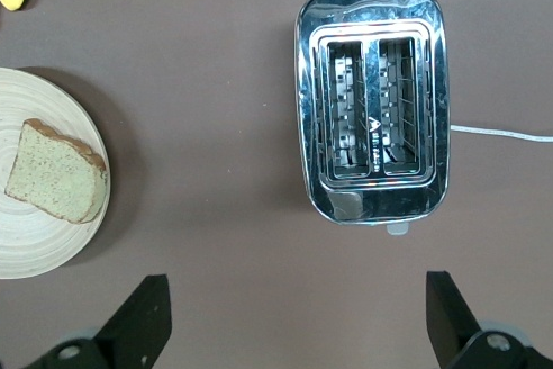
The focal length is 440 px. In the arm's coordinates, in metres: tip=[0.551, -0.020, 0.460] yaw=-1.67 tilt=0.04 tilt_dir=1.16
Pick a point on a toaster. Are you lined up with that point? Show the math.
Toaster: at (371, 52)
Where the gripper would land: (323, 150)
Offset right in the image: about 0.049 m
Offset up in the image: about 0.099 m
Image right, in the arm's axes = (cos(yaw), sin(yaw)) = (cos(-1.67), sin(-1.67)) = (-0.099, -0.995)
Image up, in the arm's axes = (-sin(yaw), cos(yaw)) = (0.995, -0.099)
Move = offset right * image right + offset up * image up = 0.049 * (-0.099, -0.995) + 0.099 * (0.995, -0.099) = (0.094, -0.059) m
Target = tip + move = (0.551, -0.020) + (0.094, -0.059) = (0.645, -0.079) m
Distance to move = sqrt(0.094^2 + (-0.059)^2) = 0.111 m
Lined up (within 0.02 m)? 0.111 >= 0.02, so no
